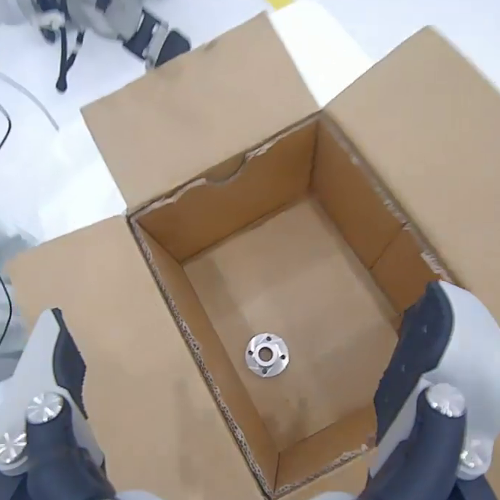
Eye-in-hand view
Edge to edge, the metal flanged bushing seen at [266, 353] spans 0.056 m.
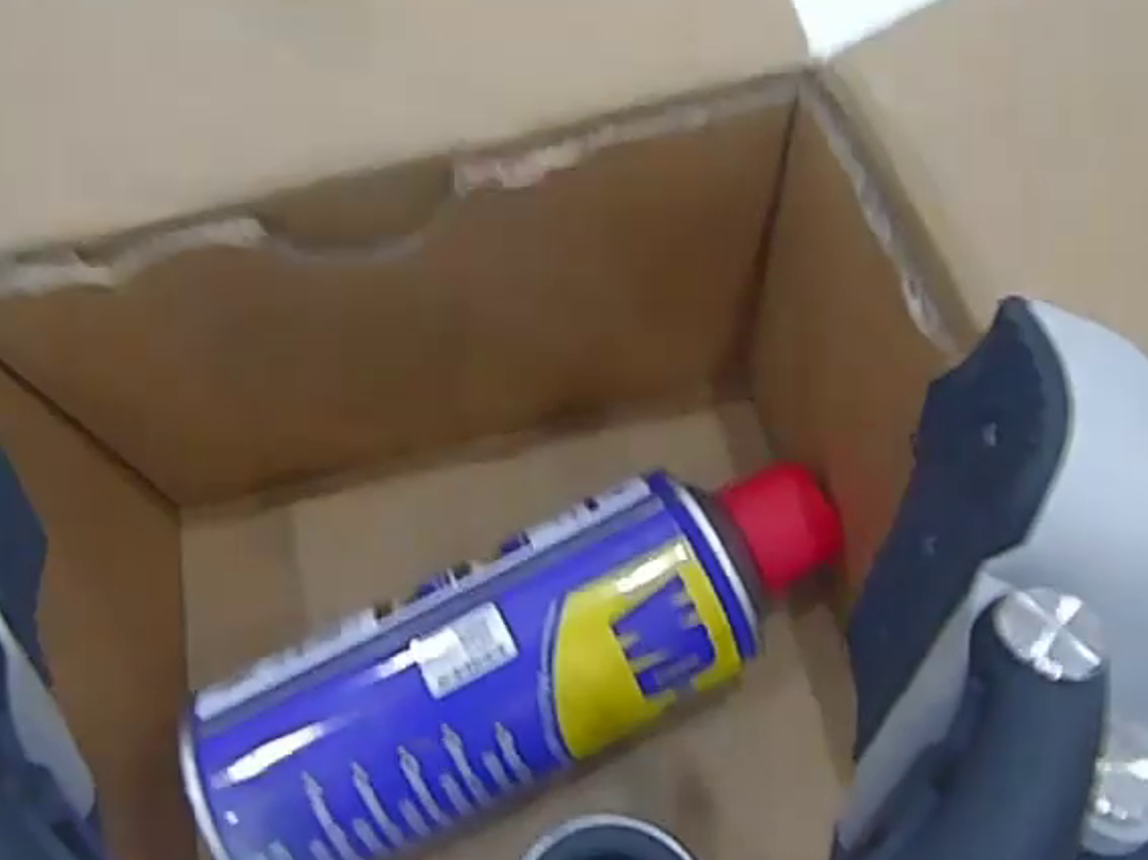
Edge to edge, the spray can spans 0.060 m.
